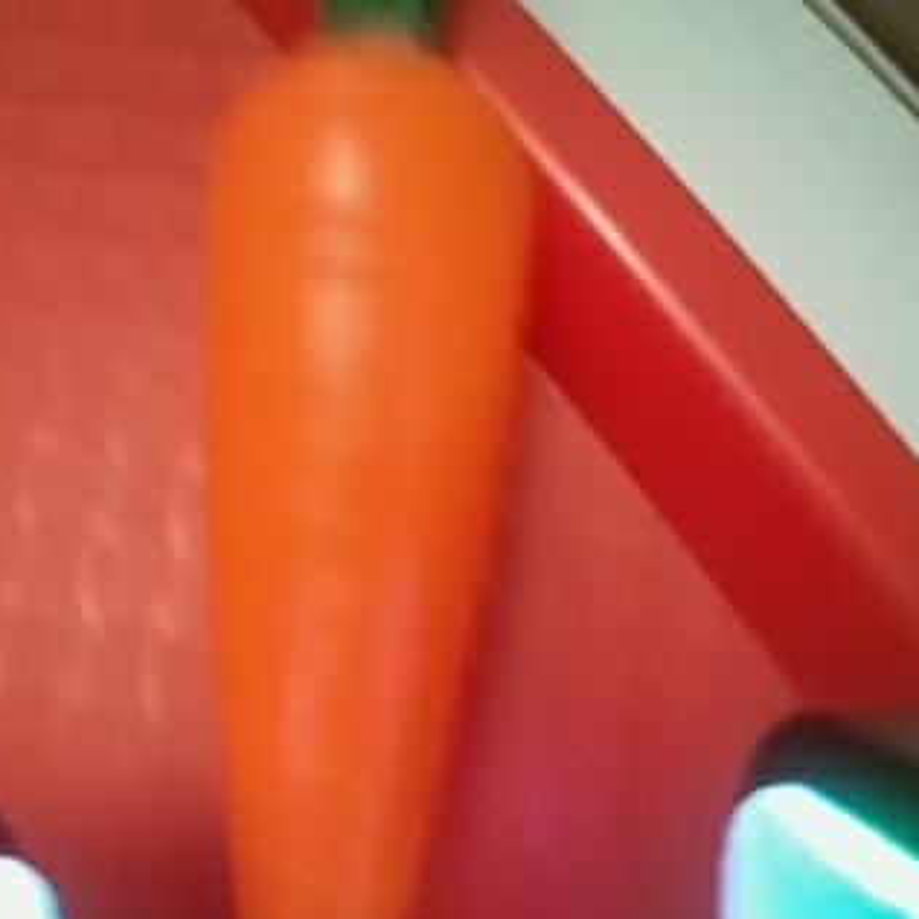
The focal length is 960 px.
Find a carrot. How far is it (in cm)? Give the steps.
Location: (367, 178)
Edges: (210, 488), (498, 488)
Apparent span = 498 - 210 = 288 px
Actual span ≈ 2.6 cm
Depth = focal length × actual span / apparent span = 960 × 2.6 / 288 = 8.7 cm
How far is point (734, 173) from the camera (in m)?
0.109
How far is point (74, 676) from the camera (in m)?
0.097
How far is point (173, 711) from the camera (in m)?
0.097
